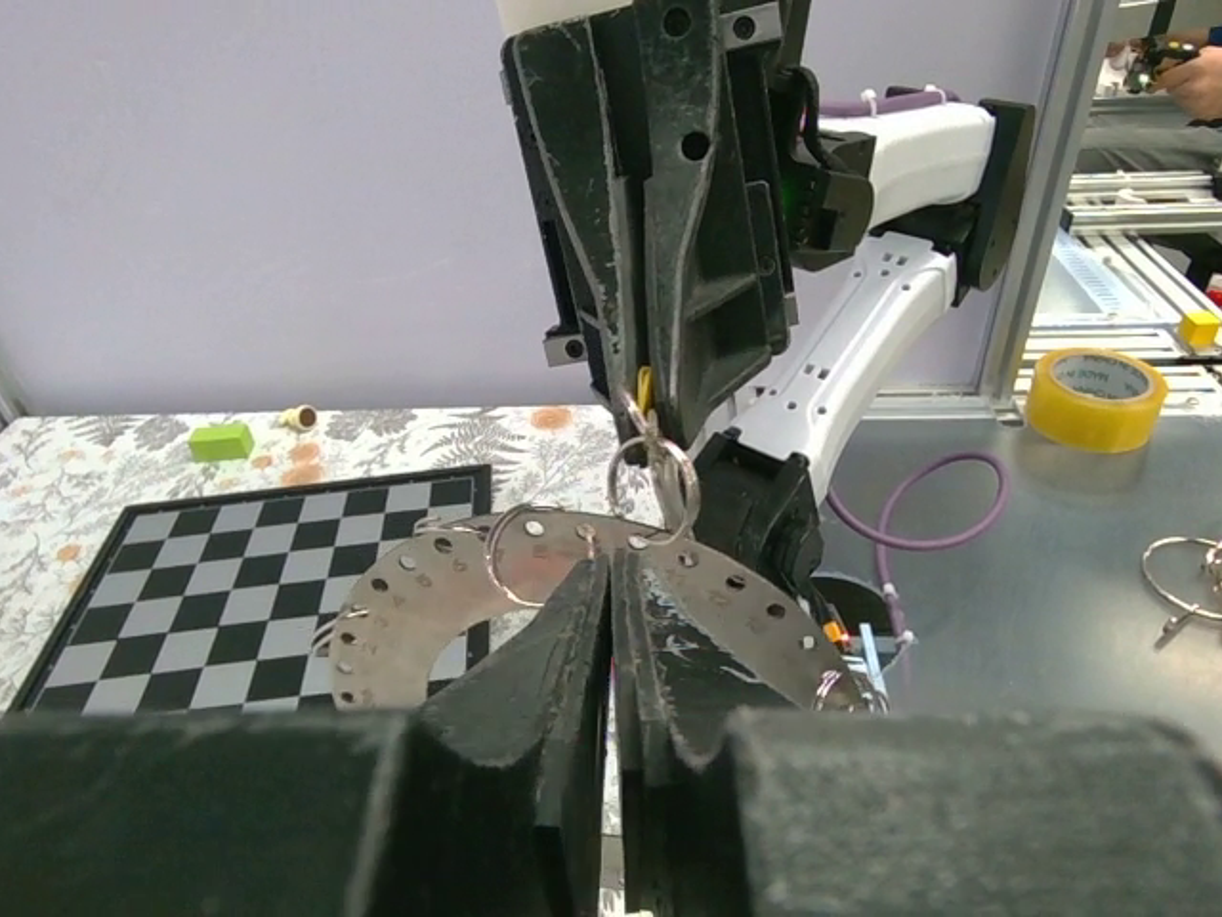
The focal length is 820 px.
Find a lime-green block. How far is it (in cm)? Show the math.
Location: (222, 444)
Edges: (189, 446), (252, 439)
Apparent size = √((252 − 189)² + (446 − 439)²) = 63 px
Real size ≈ 6.3 cm
Distance = focal length × real size / apparent size = 820 × 6.3 / 63 = 82.0 cm
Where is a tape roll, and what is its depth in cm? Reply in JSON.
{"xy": [1098, 390], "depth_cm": 75.3}
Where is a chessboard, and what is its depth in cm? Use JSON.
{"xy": [222, 574], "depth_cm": 62.5}
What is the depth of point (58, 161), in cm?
72.7
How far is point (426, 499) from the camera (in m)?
0.687
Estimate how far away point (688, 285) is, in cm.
20.1
